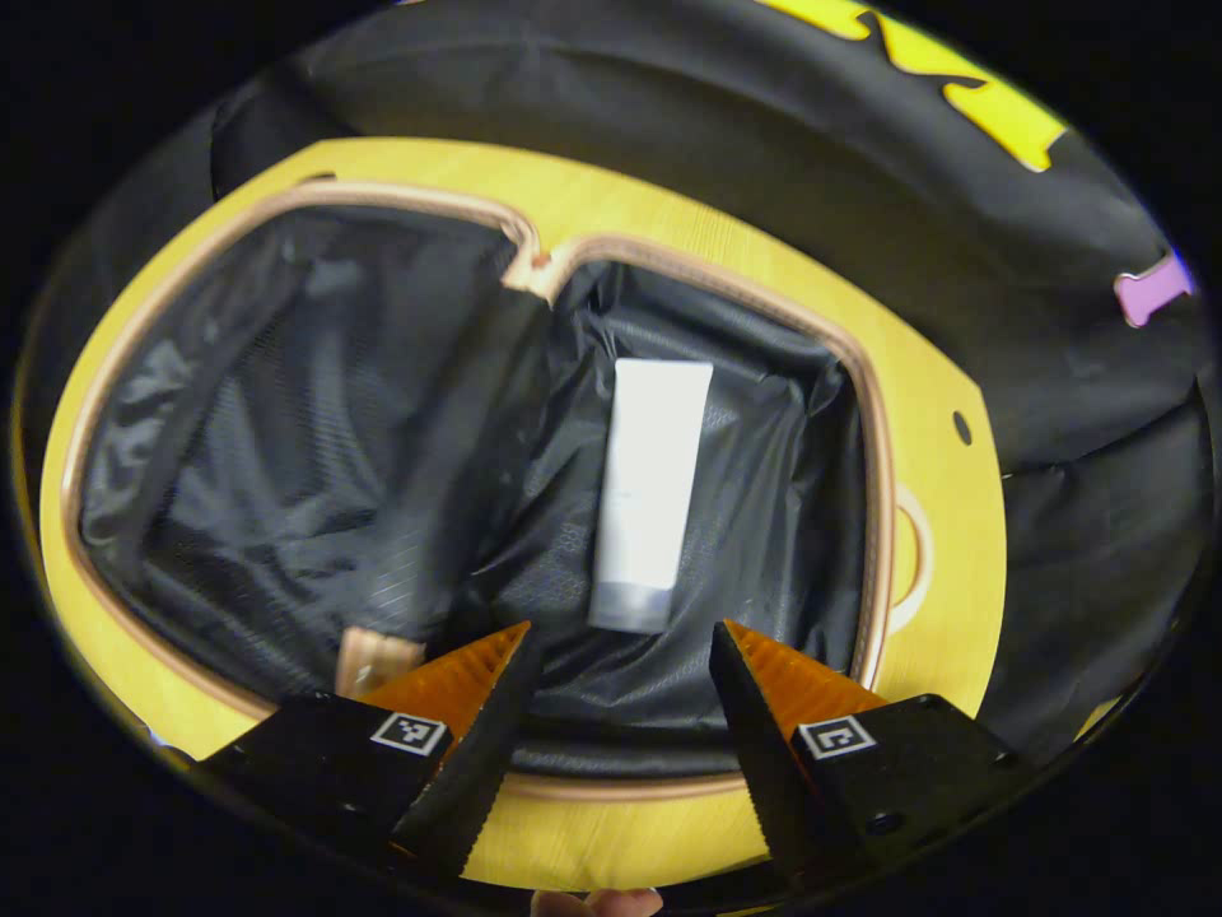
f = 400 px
**Question:** Looking at the picture, what's the actual width of the white tube @ (648, 492) in inches? Format: JSON
**Answer:** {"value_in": 1.9}

**Question:** What's the camera's distance to the white tube @ (648, 492) in inches? Format: JSON
**Answer:** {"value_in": 8.3}

**Question:** What is the distance between the open suitcase @ (871, 510) and the white tube @ (648, 492), measured point to point in inches? Format: JSON
**Answer:** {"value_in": 5.4}

**Question:** Please tell me the depth of the open suitcase @ (871, 510) as seen from the camera. Measure in inches. Format: JSON
**Answer:** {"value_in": 8.4}

